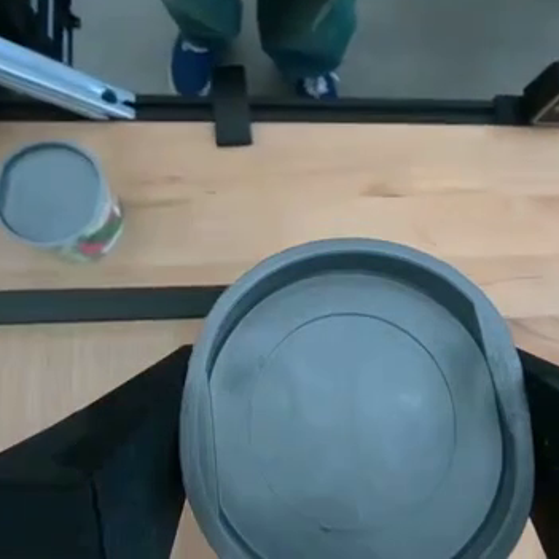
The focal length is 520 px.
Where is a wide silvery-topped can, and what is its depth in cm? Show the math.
Pixel: (56, 207)
Endpoints: (42, 247), (80, 148)
Apparent size = sqrt((80 - 42)^2 + (247 - 148)^2) = 106 px
Physical size ≈ 6.3 cm
Distance = focal length * physical size / apparent size = 520 * 6.3 / 106 = 30.9 cm
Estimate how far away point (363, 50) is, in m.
1.32
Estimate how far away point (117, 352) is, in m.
0.20
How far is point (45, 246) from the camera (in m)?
0.28
